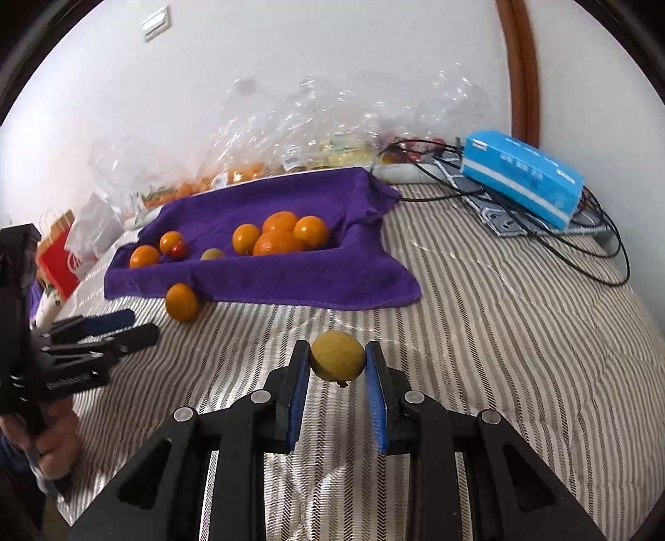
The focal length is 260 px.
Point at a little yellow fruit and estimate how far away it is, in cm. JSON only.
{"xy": [338, 356], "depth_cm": 10.4}
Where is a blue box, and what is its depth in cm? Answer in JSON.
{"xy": [545, 187], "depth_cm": 19.4}
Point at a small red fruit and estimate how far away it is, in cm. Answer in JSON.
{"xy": [178, 252], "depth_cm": 27.3}
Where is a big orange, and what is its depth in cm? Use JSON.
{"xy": [275, 241], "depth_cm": 19.9}
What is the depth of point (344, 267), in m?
0.177
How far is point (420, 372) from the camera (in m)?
0.140
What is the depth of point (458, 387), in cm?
12.7
